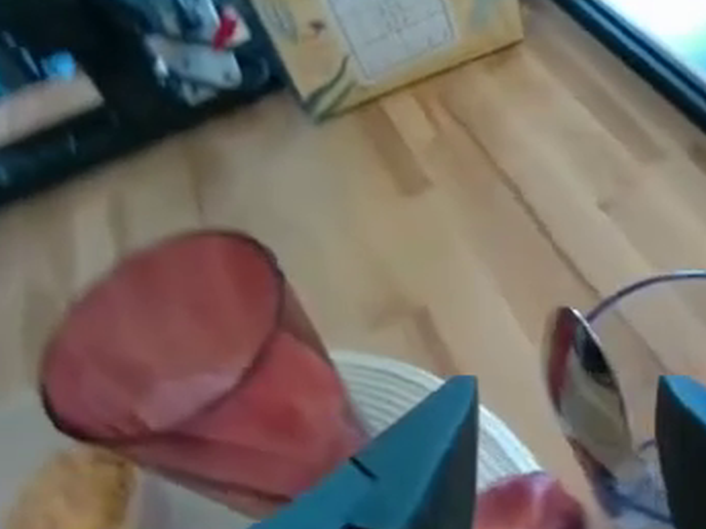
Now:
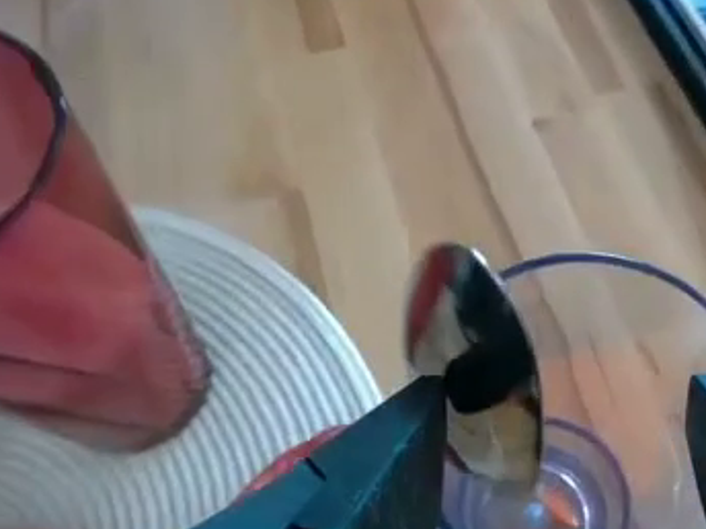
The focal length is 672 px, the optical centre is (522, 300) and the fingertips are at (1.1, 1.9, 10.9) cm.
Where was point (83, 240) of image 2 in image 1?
[304, 364]
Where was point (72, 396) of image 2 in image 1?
[297, 486]
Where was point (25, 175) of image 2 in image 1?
[260, 324]
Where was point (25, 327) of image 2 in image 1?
[269, 435]
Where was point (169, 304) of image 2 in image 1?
[354, 408]
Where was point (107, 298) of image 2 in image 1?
[317, 407]
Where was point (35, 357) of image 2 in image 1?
[278, 458]
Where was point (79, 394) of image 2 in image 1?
[301, 484]
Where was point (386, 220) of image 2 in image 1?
[500, 315]
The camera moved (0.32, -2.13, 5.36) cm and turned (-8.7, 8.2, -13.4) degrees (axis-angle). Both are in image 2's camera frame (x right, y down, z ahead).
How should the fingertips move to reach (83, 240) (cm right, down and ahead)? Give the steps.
Match in image 1: (304, 364)
Lens distortion: small
Corrected for the turn = (304, 364) rotated by (8.7, -8.2, 13.4) degrees = (194, 196)
Parallax in x = 194 − 83 = 111 px
Pixels from centre = 194 − 522 = -328 px
Depth = (focal length × move right − pixels from centre × move ahead) / parallax = (672 × 0.32 − (-328) × 5.36) / 111 = (215.04 − (-1758.08)) / 111 = 1973.12 / 111 = 17.8 cm
Right of the camera ≈ -11.8 cm
Down from the camera ≈ -1.6 cm
From the fingertips = (right, down, depth) − fingertips = (-11.8, -1.6, 17.8) − (1.1, 1.9, 10.9) = (-12.9, -3.5, 6.9) cm
Between the fingers? no
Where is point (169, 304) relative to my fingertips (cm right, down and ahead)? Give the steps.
Match in image 1: (354, 408)
Lens distortion: small
Corrected for the turn = (354, 408) rotated by (8.7, -8.2, 13.4) degrees = (240, 254)
Parallax in x = 240 − 169 = 71 px
Pixels from centre = 240 − 522 = -282 px
Depth = (focal length × move right − pixels from centre × move ahead) / parallax = (672 × 0.32 − (-282) × 5.36) / 71 = (215.04 − (-1511.52)) / 71 = 1726.56 / 71 = 24.3 cm
Right of the camera = (x − centre x) × depth / focal length = (169 − 522) × 24.3 / 672 = -12.8 cm
Down from the camera = (y − centre y) × depth / focal length = (304 − 300) × 24.3 / 672 = 0.1 cm
From the fingertips = (right, down, depth) − fingertips = (-12.8, 0.1, 24.3) − (1.1, 1.9, 10.9) = (-13.9, -1.8, 13.4) cm
Between the fingers? no
